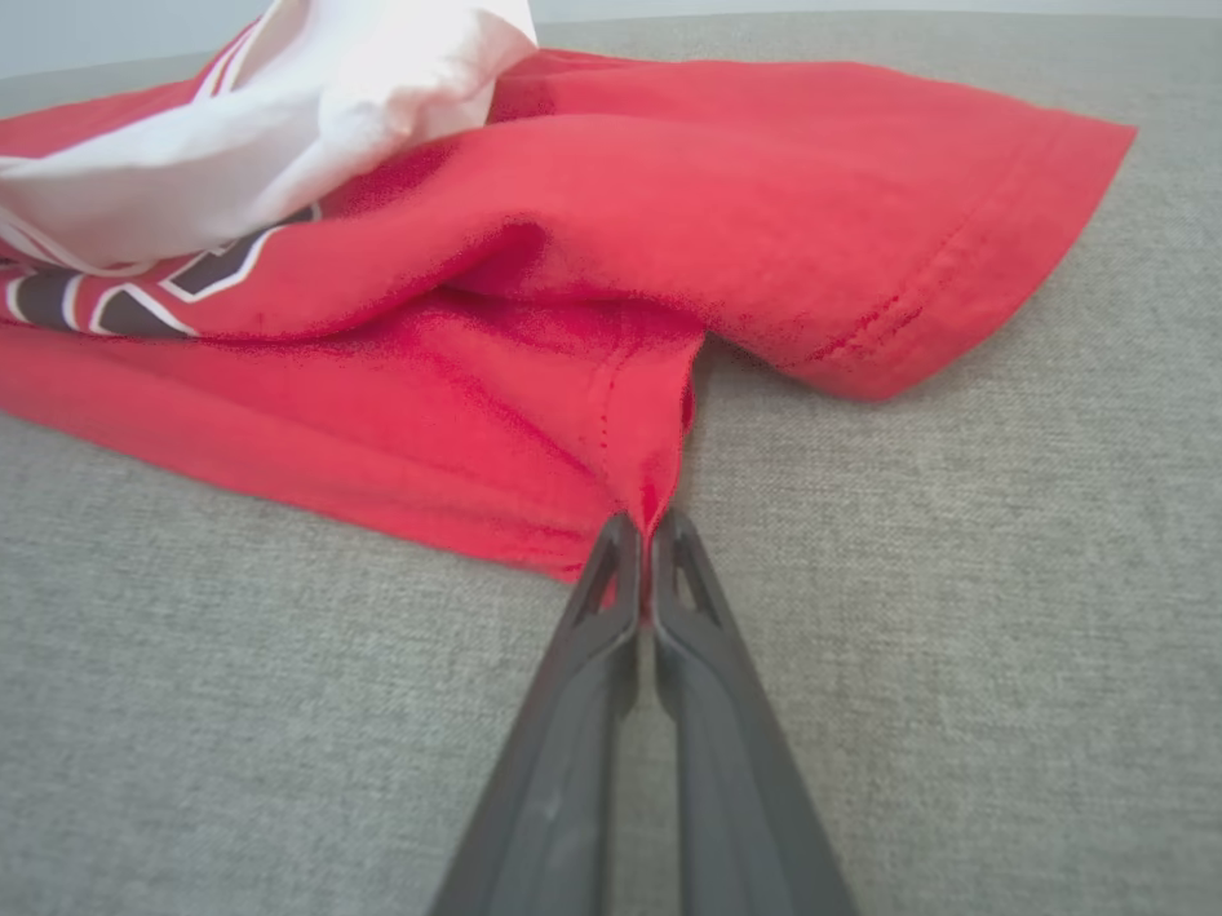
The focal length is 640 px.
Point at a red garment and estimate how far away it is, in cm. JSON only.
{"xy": [827, 211], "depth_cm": 10.9}
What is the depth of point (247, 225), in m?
0.14
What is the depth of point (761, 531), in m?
0.10
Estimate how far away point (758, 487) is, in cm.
10.9
